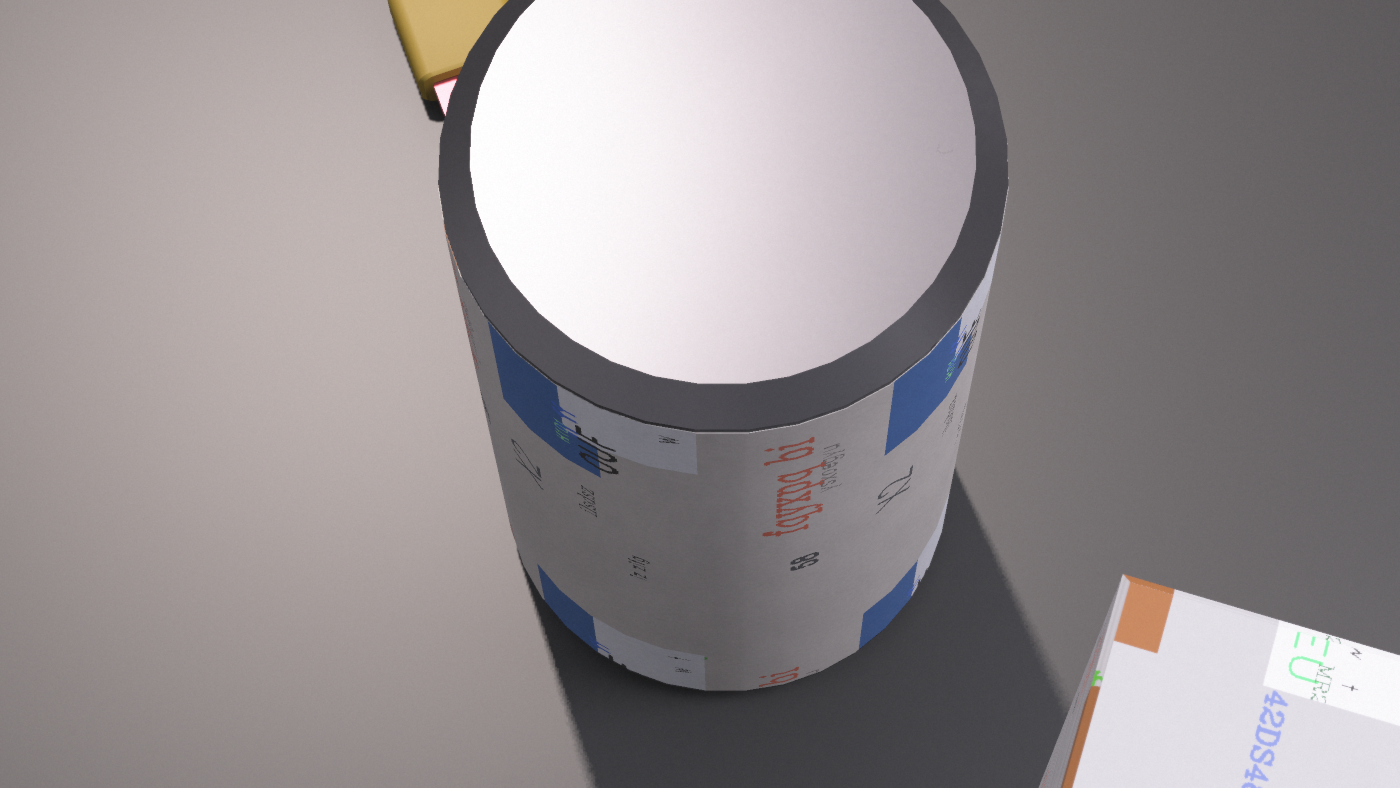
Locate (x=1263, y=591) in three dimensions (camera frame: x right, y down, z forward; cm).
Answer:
(8.4, 2.9, 46.5)

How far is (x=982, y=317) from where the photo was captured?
0.379 m

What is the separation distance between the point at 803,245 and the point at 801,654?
10.6cm

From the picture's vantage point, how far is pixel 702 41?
362mm

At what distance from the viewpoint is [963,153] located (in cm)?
35.7

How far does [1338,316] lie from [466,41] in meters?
0.142

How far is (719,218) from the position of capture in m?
0.355

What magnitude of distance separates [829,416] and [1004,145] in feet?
0.126

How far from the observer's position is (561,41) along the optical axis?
36.2 cm

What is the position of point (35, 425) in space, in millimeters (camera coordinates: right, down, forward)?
(-101, 5, 477)

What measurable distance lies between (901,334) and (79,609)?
0.168 m

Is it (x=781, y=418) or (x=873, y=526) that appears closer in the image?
(x=781, y=418)

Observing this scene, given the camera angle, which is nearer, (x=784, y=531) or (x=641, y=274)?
(x=641, y=274)

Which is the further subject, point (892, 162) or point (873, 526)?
point (873, 526)

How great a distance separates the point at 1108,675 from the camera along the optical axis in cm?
27.8

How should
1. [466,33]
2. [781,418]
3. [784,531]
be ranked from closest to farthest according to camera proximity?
[781,418], [784,531], [466,33]

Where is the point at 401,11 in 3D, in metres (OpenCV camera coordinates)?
(-0.047, -0.060, 0.490)

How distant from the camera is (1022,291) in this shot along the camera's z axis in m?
0.483

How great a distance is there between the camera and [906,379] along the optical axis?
35.6cm

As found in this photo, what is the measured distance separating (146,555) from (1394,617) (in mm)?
186

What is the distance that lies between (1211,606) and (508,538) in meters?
0.204

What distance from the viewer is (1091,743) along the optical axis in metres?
0.276

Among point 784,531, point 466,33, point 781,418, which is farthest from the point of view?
point 466,33
